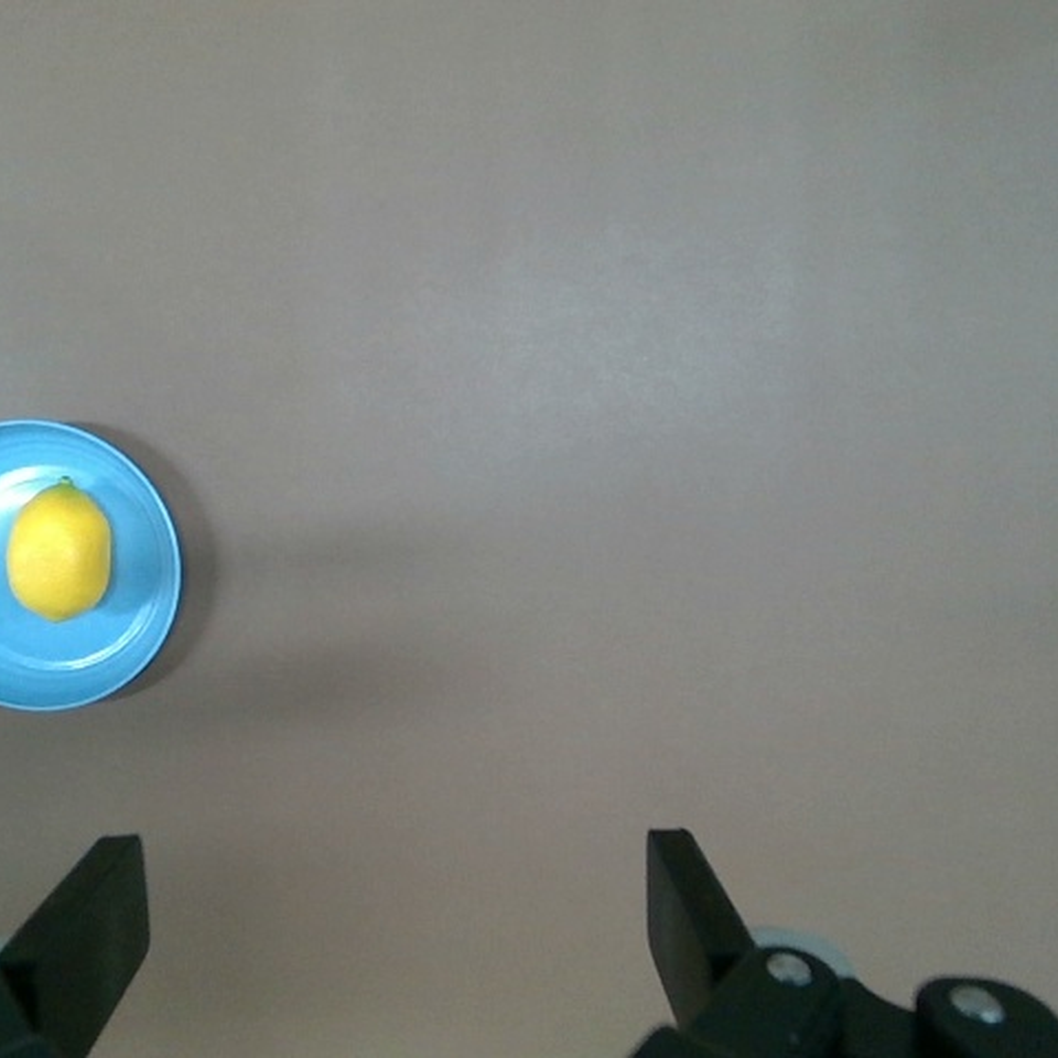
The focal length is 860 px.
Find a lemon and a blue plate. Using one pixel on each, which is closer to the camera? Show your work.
Lemon: pixel (60, 538), depth ≈ 52.9 cm
Blue plate: pixel (16, 660), depth ≈ 58.8 cm
Comparison: 52.9 < 58.8
Closer to the camera: lemon
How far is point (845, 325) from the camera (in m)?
0.58
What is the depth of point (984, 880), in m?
0.62
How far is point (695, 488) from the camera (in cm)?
59.0
